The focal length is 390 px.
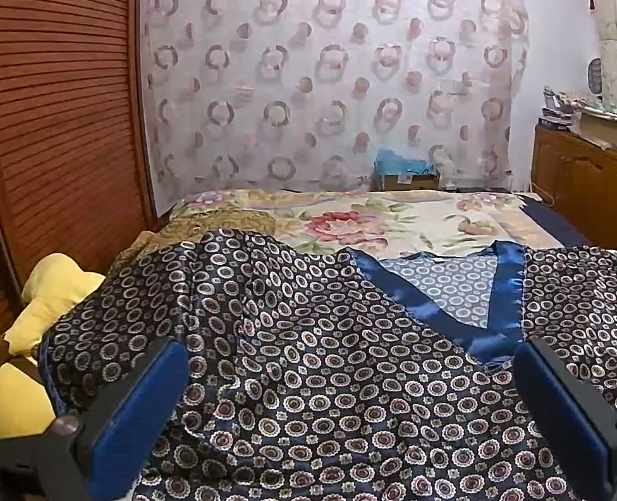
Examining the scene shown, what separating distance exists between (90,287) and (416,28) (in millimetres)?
2061

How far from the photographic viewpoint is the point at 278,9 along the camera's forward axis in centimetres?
183.4

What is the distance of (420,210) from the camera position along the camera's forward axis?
4.651 ft

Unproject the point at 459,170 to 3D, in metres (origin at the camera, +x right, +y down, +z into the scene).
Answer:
(0.899, -0.479, 2.175)

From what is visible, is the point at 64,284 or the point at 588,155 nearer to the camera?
the point at 64,284

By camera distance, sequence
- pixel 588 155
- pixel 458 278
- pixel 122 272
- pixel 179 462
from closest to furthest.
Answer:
pixel 179 462 → pixel 122 272 → pixel 458 278 → pixel 588 155

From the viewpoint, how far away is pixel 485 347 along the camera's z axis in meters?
0.32

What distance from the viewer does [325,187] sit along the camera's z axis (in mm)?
2274

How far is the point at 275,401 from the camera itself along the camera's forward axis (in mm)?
277

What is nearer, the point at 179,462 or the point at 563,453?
the point at 563,453

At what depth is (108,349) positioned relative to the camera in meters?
0.27

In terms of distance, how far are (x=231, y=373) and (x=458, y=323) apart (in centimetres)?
21.9

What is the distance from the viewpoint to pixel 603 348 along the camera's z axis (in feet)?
0.93

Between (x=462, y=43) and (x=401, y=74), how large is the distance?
413mm

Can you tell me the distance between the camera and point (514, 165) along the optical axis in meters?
2.17

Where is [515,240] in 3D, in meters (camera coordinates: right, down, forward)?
(0.671, -0.027, 1.141)

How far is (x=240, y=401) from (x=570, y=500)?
23.9 centimetres

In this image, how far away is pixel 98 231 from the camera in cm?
100.5

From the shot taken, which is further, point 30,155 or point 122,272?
point 30,155

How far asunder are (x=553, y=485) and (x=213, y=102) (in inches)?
88.08

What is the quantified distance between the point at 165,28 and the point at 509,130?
2.13m

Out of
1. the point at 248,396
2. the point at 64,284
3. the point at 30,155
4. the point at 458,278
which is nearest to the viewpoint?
the point at 248,396

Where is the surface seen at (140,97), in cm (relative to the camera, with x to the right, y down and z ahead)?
(-59.9, -51.8, 119.1)
